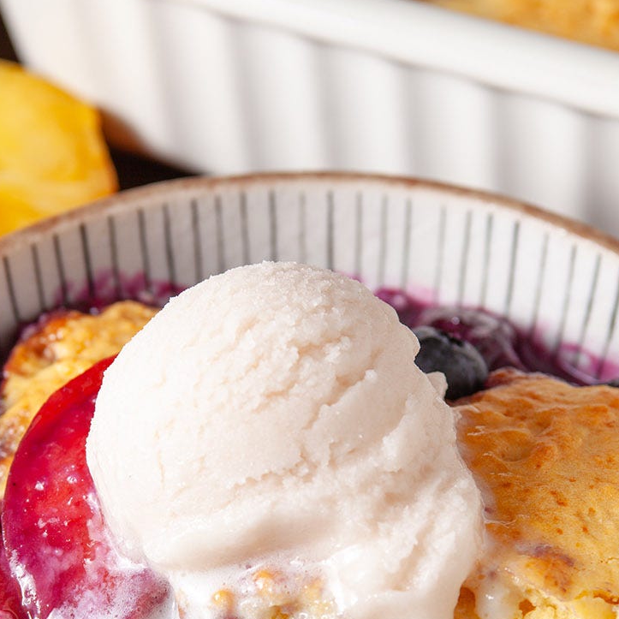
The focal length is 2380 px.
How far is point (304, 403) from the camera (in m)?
0.32
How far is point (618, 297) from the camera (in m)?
0.37
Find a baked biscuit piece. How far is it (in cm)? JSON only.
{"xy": [570, 571], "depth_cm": 32.1}
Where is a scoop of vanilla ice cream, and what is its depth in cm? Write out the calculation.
Location: (289, 454)
Edges: (129, 340), (462, 580)
Apparent size = sqrt((462 - 129)^2 + (580 - 340)^2) = 410 px
Actual size: about 5.5 cm
Distance from the camera = focal length * actual size / apparent size = 2380 * 5.5 / 410 = 31.9 cm
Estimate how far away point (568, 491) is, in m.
0.33
